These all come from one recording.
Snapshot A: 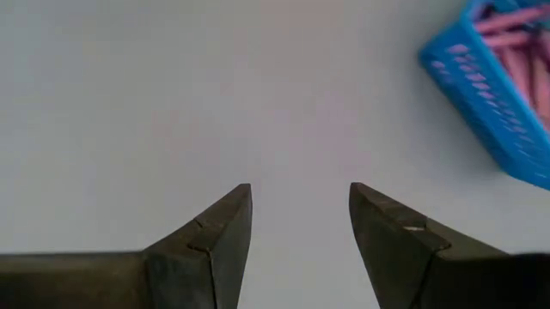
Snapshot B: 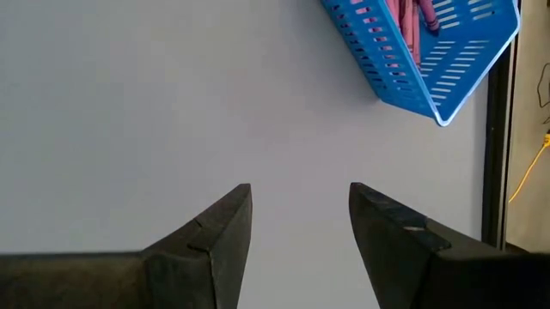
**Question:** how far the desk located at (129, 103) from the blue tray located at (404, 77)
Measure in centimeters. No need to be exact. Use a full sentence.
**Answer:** The Euclidean distance from the desk located at (129, 103) to the blue tray located at (404, 77) measures 17 centimetres.

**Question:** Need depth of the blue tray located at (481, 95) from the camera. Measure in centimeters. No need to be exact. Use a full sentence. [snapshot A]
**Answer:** The blue tray located at (481, 95) sits 17 centimetres from the camera.

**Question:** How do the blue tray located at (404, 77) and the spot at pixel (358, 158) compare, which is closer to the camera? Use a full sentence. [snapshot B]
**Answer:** Of the blue tray located at (404, 77) and the spot at pixel (358, 158), the camera is closer to the blue tray located at (404, 77).

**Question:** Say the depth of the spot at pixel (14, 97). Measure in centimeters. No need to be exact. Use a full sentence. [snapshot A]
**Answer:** The spot at pixel (14, 97) is at a depth of 16 centimetres.

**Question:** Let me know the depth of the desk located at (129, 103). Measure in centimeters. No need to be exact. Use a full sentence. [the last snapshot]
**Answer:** Seen from the camera, the desk located at (129, 103) lies at a depth of 15 centimetres.

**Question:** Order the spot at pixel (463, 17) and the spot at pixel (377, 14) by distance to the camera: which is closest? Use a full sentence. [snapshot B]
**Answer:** Out of the spot at pixel (463, 17) and the spot at pixel (377, 14), closest to the camera is the spot at pixel (377, 14).

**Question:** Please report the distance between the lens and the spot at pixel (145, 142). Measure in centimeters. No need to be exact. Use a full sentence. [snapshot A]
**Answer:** From where the picture was taken, the spot at pixel (145, 142) is about 17 centimetres away.

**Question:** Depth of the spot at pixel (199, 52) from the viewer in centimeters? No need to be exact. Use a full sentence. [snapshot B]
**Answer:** The camera is separated from the spot at pixel (199, 52) by 17 centimetres.

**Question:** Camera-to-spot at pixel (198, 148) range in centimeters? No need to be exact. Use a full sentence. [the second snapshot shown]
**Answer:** The depth of the spot at pixel (198, 148) is 18 centimetres.

